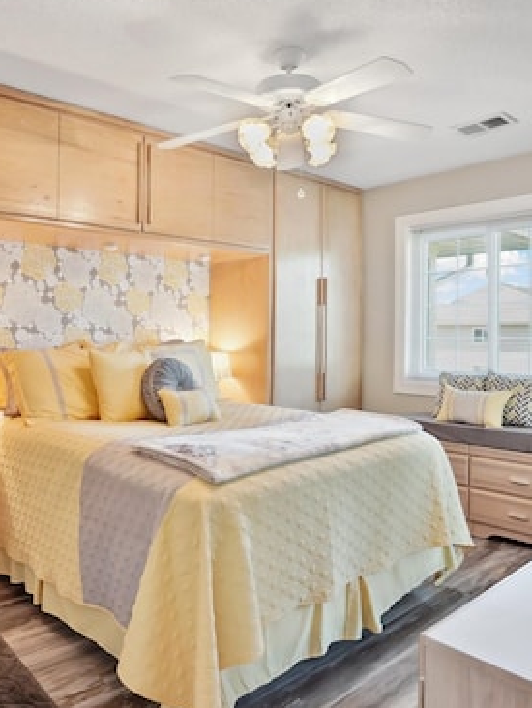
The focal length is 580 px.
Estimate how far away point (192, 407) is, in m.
3.00
